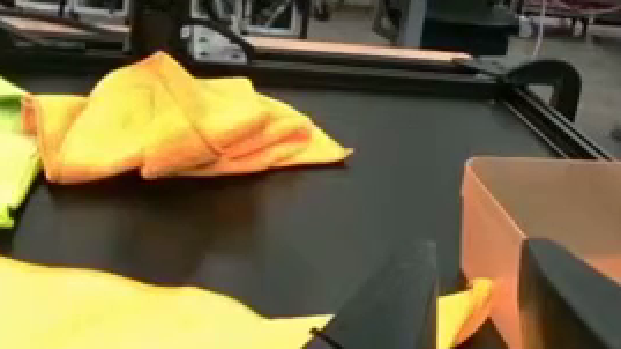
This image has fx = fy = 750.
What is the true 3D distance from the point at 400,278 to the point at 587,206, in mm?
About 400mm, straight-line.
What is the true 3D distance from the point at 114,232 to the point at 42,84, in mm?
About 259mm, straight-line.
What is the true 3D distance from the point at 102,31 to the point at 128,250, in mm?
About 372mm, straight-line.
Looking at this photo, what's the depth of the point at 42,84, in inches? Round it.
Estimated at 26in.
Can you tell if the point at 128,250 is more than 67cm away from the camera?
No.
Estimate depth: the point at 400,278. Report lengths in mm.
About 90mm.
